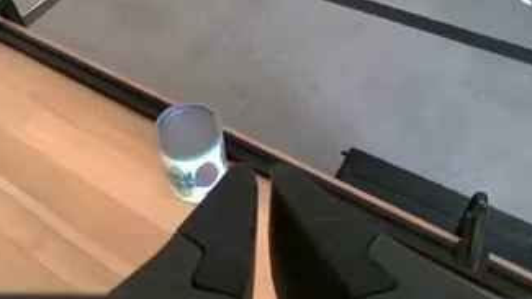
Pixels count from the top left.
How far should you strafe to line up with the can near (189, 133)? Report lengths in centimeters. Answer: 3.0 centimeters to the left
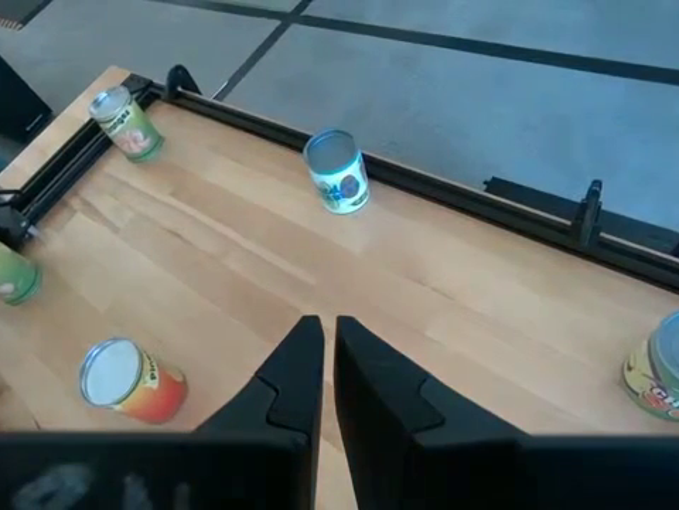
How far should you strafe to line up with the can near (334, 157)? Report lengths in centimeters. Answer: 4.0 centimeters to the right
